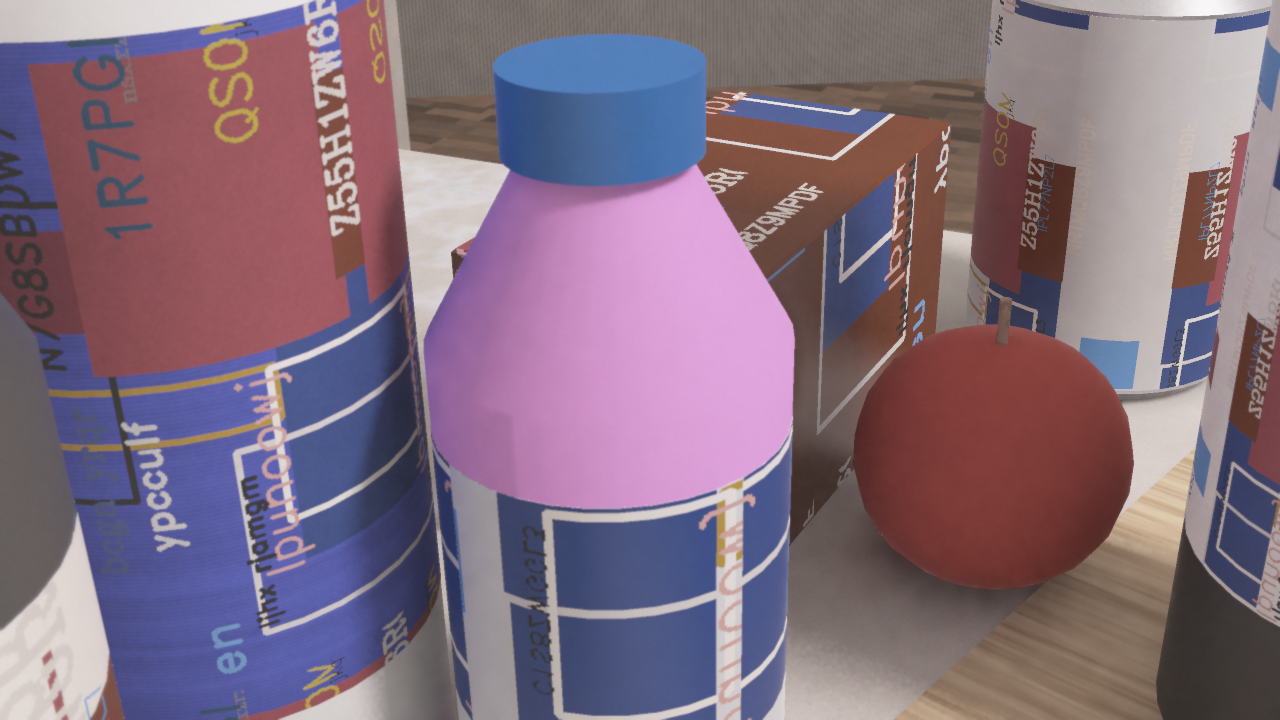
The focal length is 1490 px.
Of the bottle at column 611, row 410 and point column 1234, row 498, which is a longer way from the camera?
point column 1234, row 498
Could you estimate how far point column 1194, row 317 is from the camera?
approx. 393 mm
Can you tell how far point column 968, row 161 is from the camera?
approx. 3245 mm
